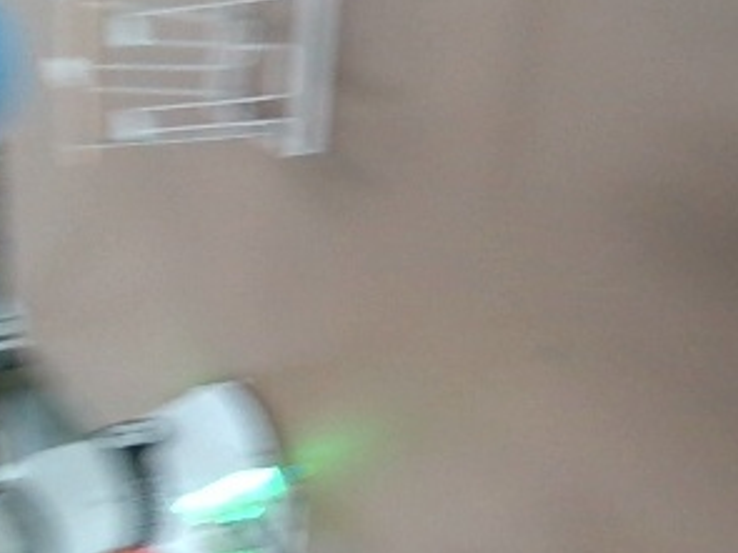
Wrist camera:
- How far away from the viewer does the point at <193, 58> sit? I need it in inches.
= 38.8
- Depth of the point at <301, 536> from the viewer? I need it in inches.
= 40.4
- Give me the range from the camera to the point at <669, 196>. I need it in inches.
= 23.1
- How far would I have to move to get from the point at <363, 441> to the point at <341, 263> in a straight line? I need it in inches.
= 6.5
